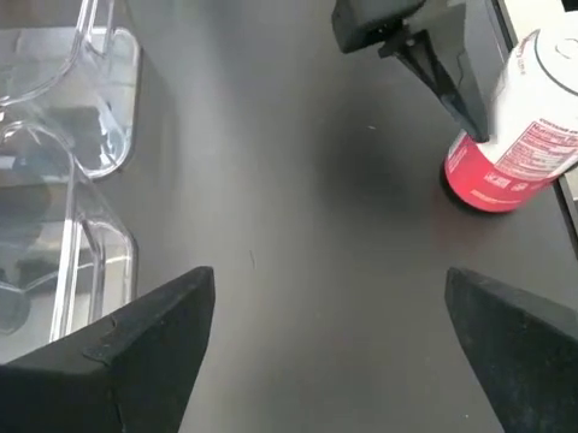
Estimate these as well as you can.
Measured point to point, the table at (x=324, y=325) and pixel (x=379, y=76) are 20.9 centimetres apart.
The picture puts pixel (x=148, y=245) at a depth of 27.3 centimetres.
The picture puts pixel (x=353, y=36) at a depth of 19.5 centimetres.
